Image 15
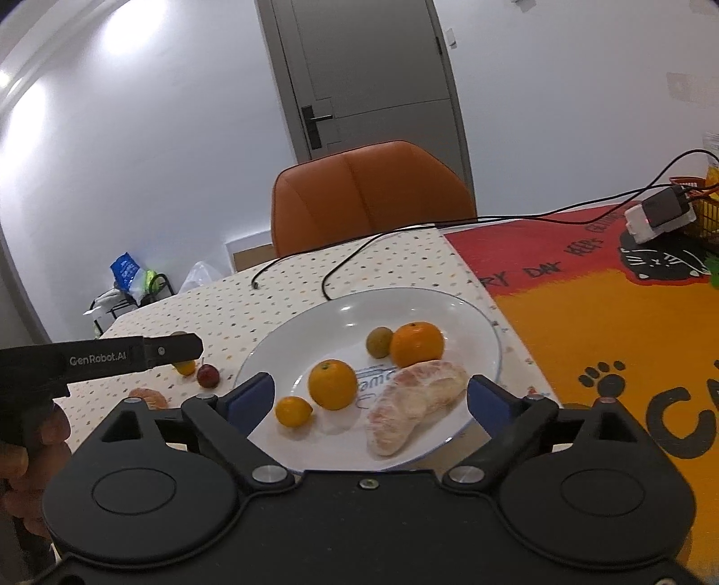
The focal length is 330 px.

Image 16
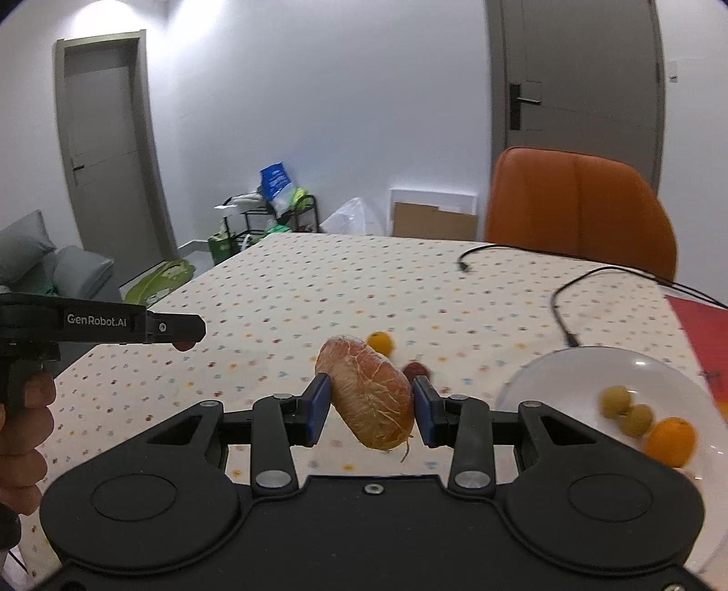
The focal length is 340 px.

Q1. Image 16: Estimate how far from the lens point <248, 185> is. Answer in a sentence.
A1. The distance between the lens and point <248, 185> is 7 feet.

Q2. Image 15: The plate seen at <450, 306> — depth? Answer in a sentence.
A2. The camera sees the plate seen at <450, 306> at a depth of 1 foot.

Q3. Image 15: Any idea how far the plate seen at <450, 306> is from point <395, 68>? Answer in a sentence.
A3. Going straight from the plate seen at <450, 306> to point <395, 68> covers 5 feet.

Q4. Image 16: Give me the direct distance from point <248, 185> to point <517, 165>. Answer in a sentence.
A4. From point <248, 185> to point <517, 165> it is 6 feet.

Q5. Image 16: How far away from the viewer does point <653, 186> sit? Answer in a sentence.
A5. Measured from the camera, point <653, 186> is 4 feet away.

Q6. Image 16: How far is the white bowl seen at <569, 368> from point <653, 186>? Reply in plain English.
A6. Straight-line distance, the white bowl seen at <569, 368> to point <653, 186>: 5 feet.

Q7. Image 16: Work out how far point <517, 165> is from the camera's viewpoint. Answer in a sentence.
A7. The estimated depth of point <517, 165> from the camera is 2 feet.

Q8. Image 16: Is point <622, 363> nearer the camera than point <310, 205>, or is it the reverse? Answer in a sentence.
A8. Between point <622, 363> and point <310, 205>, the lens is nearest to point <622, 363>.

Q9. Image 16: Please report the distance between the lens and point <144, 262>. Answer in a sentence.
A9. The camera is separated from point <144, 262> by 8 feet.

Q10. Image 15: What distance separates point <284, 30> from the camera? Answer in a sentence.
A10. Seen from the camera, point <284, 30> lies at a depth of 4 feet.

